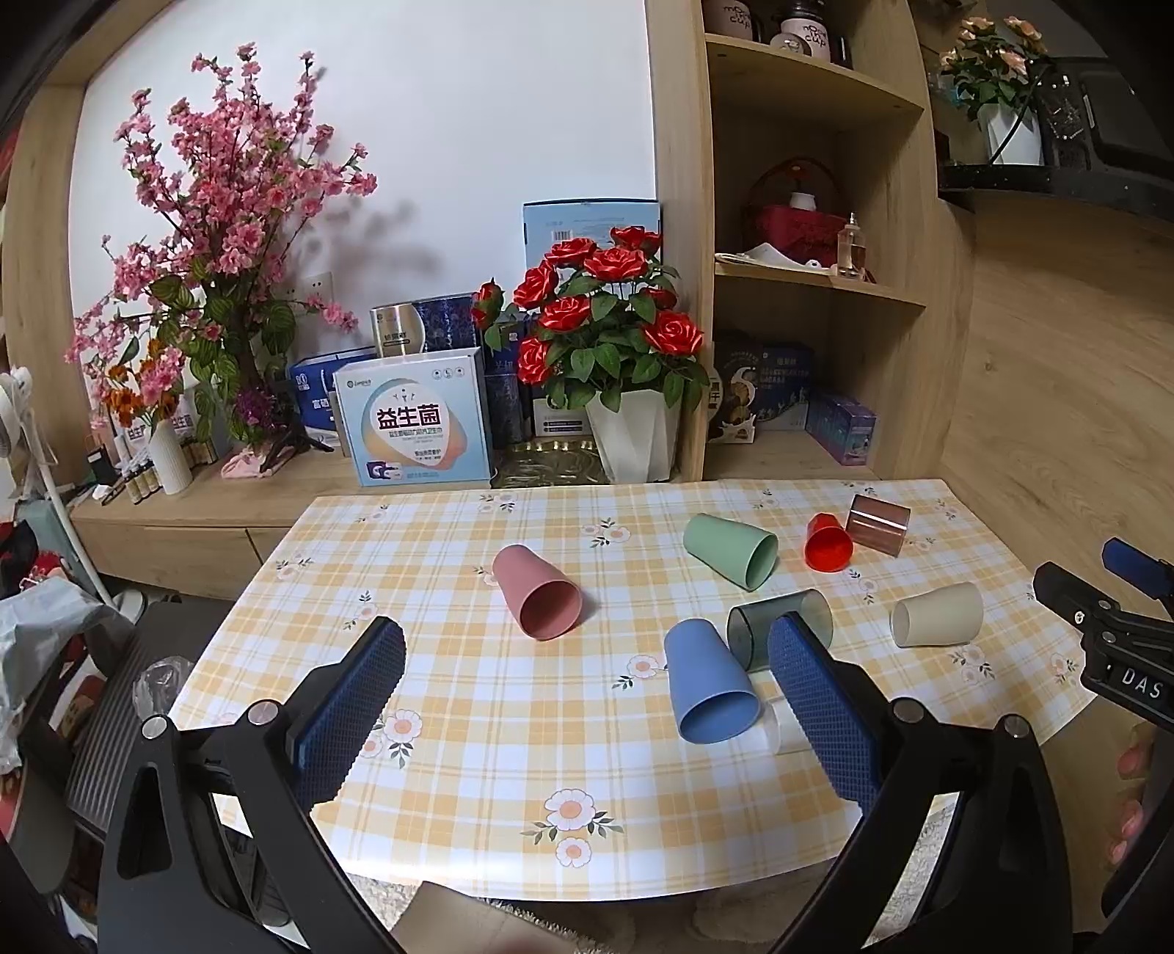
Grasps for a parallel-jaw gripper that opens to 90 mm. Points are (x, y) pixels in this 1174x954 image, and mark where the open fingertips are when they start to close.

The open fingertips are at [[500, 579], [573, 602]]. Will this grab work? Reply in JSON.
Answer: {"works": false, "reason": "slips"}

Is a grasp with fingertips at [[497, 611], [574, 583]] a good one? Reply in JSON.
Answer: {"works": true}

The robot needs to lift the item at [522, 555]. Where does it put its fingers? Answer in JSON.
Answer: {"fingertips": [[494, 600], [575, 581]]}

